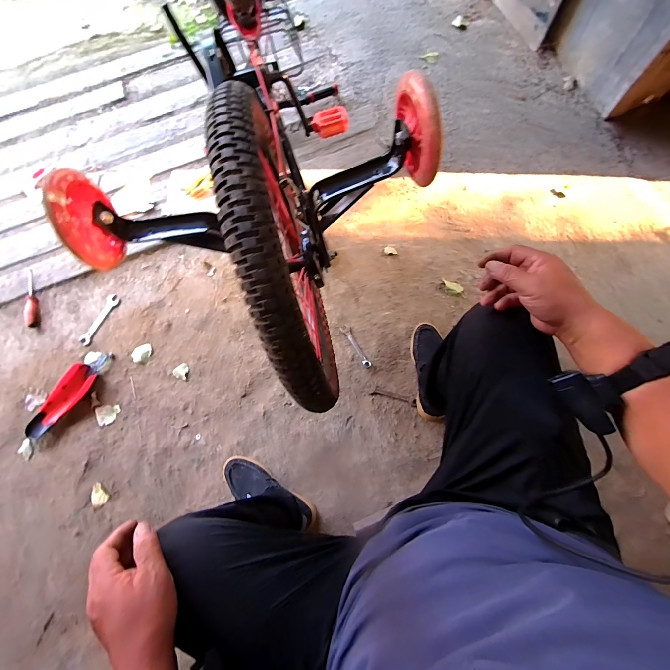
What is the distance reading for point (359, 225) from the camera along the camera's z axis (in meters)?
1.08

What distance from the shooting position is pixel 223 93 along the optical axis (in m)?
0.34

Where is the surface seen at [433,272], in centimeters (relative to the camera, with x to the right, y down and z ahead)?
(31.8, -20.1, 100.4)

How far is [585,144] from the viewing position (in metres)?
1.10

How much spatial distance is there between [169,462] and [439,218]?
111.8 cm

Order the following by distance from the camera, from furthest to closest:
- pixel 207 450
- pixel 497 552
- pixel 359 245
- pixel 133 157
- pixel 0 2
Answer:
1. pixel 0 2
2. pixel 133 157
3. pixel 359 245
4. pixel 207 450
5. pixel 497 552

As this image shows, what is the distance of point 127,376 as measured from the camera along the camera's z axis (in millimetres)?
960

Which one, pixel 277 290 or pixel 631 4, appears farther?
pixel 631 4

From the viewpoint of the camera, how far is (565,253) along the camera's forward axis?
0.97 meters

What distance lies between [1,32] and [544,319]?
8.399ft

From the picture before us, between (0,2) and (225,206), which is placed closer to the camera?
(225,206)

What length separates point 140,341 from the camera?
98.1 cm

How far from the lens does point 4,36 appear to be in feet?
4.79

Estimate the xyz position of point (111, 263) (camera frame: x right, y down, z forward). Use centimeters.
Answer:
(-26.8, -8.5, 37.3)

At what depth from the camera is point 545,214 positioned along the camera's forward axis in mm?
1042

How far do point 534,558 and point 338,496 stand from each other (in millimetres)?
619

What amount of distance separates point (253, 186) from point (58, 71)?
179.9cm

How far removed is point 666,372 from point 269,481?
754 millimetres

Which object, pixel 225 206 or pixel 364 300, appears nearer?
pixel 225 206

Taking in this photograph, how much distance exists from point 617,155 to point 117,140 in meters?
1.82

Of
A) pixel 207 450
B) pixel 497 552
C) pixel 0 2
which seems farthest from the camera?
pixel 0 2

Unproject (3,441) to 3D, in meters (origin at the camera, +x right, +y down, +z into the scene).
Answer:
(-0.952, 0.305, 0.893)

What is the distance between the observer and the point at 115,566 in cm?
33.2
